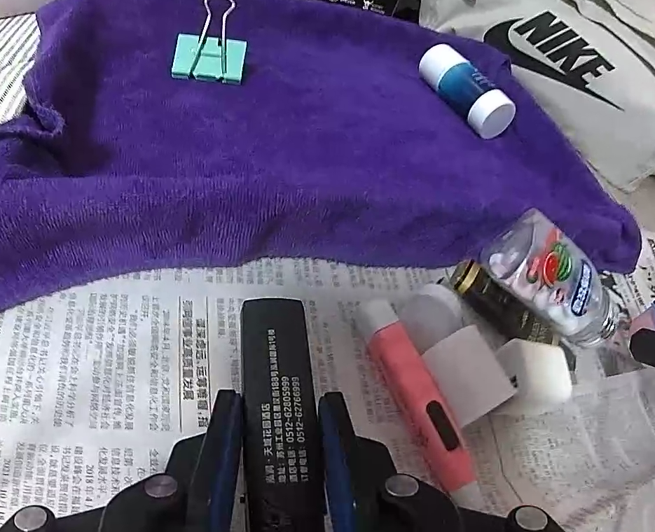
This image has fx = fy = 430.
> What is the depth value of the blue-and-white bottle at (x=468, y=89)?
The blue-and-white bottle at (x=468, y=89) appears at a camera distance of 27.4 cm.
> Find the distance between the blue-and-white bottle at (x=468, y=89) and the mint binder clip at (x=209, y=53).
From the blue-and-white bottle at (x=468, y=89) to the mint binder clip at (x=209, y=53) it is 17.5 cm.
> What's the depth to point (x=468, y=232)?
The range from the camera to point (x=468, y=232) is 18.6 cm.
> What distance separates the newspaper at (x=40, y=390) from the camera?
Seen from the camera, the newspaper at (x=40, y=390) lies at a depth of 11.3 cm.
> Please estimate how far the pink marker at (x=415, y=397) lies from the newspaper at (x=40, y=390).
The distance from the pink marker at (x=415, y=397) to the newspaper at (x=40, y=390) is 12.7 cm.
